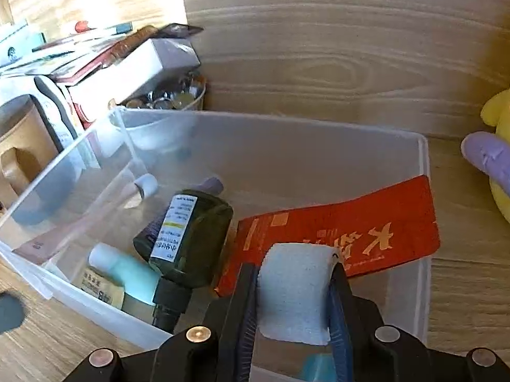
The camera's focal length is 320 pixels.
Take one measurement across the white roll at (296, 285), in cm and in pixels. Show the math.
Actual size ≈ 3.6 cm
Opposite edges: (289, 342), (302, 243)
Size in pixels = √((302 - 289)² + (342 - 243)²) = 100 px
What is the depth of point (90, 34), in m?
0.27
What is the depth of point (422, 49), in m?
0.26
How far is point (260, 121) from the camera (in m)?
0.21
